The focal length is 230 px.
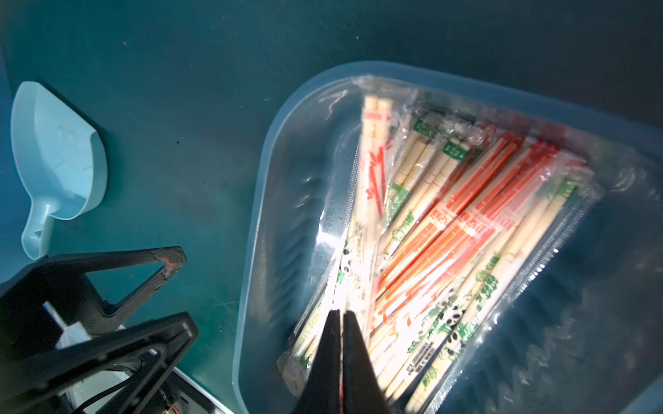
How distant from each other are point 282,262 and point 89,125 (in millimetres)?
268

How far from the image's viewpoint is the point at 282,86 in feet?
0.540

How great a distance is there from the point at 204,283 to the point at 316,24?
0.825ft

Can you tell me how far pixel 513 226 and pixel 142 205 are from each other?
13.08 inches

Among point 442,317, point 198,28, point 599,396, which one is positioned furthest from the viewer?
point 198,28

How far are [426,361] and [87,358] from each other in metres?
0.182

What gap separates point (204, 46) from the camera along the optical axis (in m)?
0.179

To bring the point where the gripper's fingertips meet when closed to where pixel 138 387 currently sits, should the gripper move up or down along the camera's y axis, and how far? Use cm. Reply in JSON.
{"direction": "down", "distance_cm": 2.3}

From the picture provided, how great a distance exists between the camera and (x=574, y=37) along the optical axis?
10.7 cm

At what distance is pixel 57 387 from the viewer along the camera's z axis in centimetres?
8.2

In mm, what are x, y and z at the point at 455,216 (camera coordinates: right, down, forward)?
(67, 8, 125)

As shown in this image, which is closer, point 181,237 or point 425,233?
point 425,233

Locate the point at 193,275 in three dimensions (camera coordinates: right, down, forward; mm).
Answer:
(-151, 78, 257)

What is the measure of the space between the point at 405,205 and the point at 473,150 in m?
0.042

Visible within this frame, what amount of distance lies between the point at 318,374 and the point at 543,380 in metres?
0.130

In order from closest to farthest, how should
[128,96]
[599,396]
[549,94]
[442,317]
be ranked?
[599,396]
[549,94]
[442,317]
[128,96]

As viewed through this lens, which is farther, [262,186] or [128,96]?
[128,96]

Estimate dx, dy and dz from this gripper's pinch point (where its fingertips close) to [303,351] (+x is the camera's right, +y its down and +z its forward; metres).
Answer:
(-0.023, 0.068, 0.099)

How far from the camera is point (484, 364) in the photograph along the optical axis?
15.0 cm

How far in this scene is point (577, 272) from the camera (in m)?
0.112

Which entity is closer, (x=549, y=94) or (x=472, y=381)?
(x=549, y=94)

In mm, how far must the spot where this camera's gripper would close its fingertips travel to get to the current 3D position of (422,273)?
71

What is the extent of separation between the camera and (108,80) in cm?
22.8

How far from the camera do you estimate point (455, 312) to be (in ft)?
0.462

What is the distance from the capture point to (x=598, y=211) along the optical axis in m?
0.103

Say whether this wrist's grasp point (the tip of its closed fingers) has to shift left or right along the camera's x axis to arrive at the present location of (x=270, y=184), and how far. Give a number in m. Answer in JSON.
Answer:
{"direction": "left", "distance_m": 0.031}

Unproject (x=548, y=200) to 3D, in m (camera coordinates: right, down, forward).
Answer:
(0.101, 0.000, 0.107)
